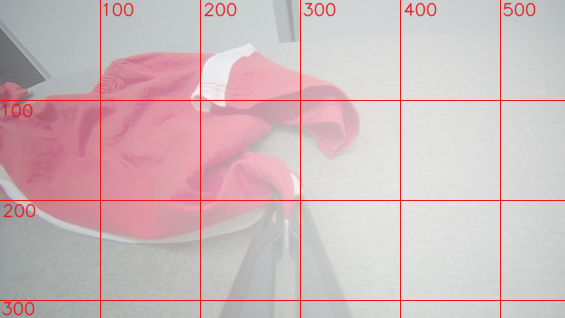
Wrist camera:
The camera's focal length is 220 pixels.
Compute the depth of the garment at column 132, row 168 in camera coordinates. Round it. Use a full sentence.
The range from the camera to the garment at column 132, row 168 is 16 centimetres.
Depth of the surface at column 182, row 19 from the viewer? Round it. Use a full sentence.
The surface at column 182, row 19 sits 62 centimetres from the camera.
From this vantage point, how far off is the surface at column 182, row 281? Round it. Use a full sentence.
Relative to the camera, the surface at column 182, row 281 sits at a depth of 12 centimetres.
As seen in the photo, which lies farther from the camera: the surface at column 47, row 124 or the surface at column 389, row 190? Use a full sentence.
In this photo, of the surface at column 47, row 124 and the surface at column 389, row 190, the more distant one is the surface at column 47, row 124.
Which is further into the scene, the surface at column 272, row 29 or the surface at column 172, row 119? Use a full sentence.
Between the surface at column 272, row 29 and the surface at column 172, row 119, the one lying at greater depth is the surface at column 272, row 29.
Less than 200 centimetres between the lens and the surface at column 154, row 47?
yep
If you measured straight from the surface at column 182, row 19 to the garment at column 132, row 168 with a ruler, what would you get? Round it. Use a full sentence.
The vector from the surface at column 182, row 19 to the garment at column 132, row 168 has a length of 66 centimetres.
